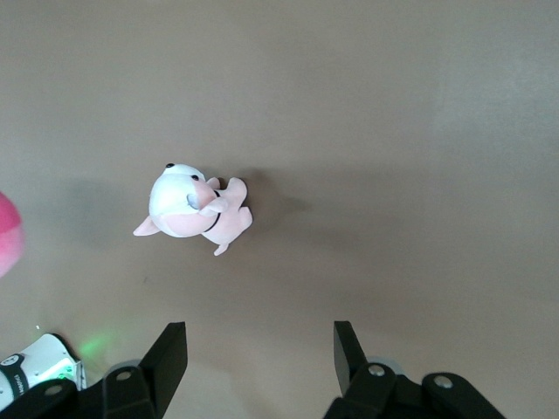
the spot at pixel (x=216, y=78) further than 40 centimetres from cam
yes
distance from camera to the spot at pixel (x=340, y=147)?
53.5 centimetres
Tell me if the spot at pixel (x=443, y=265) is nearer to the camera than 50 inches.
yes
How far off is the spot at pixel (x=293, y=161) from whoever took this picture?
57.3 centimetres
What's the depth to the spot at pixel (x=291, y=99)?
55.1 centimetres
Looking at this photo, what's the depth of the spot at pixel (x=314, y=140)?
55.0 centimetres
